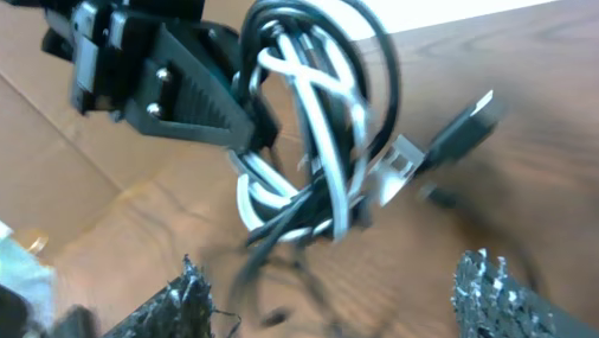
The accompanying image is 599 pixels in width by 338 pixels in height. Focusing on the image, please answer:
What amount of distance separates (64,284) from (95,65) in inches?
25.70

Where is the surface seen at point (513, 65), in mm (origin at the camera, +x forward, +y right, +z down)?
(447, 260, -125)

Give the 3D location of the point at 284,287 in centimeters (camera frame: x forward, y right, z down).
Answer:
(38.1, -1.4, 11.5)

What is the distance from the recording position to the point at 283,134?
68.4cm

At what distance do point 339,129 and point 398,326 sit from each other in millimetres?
200

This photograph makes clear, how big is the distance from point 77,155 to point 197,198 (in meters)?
0.37

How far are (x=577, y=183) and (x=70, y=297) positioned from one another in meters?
0.72

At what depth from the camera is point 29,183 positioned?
0.83 m

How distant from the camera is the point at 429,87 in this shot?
1.715ft

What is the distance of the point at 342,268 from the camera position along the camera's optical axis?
356 millimetres

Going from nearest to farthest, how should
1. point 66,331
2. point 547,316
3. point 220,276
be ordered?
point 547,316 → point 220,276 → point 66,331

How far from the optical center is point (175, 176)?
834 mm

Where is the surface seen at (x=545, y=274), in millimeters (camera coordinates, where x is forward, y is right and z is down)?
(246, 162, 70)

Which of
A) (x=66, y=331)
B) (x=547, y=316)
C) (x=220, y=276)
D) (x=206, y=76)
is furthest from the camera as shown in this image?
(x=66, y=331)

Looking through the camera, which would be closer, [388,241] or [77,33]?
[77,33]

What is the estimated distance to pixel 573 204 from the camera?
27.0cm

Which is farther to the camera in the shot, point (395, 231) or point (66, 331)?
point (66, 331)

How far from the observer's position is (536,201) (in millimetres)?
290

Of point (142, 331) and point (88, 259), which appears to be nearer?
point (142, 331)

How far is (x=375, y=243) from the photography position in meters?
0.36

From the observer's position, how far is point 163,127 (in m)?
0.22

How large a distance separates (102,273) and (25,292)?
1.080 feet

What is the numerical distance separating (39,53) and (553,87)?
907 millimetres
